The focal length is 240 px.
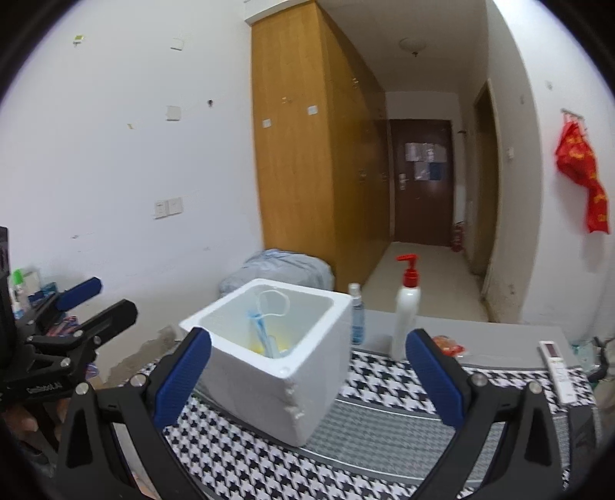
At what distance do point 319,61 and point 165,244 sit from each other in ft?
4.78

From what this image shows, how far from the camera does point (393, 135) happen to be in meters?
3.20

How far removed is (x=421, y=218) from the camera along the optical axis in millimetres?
3438

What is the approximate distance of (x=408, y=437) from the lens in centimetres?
23.8

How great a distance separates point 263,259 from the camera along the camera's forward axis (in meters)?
1.67

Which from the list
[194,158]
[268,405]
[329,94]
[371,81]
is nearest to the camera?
[268,405]

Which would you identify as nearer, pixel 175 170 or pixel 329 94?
pixel 175 170

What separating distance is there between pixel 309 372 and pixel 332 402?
144mm

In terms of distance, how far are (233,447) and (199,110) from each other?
1528mm

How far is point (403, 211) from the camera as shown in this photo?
3550 millimetres

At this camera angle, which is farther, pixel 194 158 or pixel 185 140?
pixel 194 158

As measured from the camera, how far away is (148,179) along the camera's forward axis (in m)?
0.92

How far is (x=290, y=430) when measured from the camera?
0.23m

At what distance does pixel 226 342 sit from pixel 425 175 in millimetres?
3800

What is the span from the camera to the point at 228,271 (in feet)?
4.95

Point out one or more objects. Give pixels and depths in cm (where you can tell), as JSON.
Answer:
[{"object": "white remote", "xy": [557, 369]}, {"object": "small clear blue spray bottle", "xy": [356, 315]}, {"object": "red packet", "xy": [448, 344], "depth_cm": 37.6}, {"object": "masks", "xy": [261, 331], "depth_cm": 36.4}]

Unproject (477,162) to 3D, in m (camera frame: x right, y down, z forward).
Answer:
(1.957, -1.143, 2.025)

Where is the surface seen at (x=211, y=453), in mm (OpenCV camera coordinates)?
(-136, 271, 229)
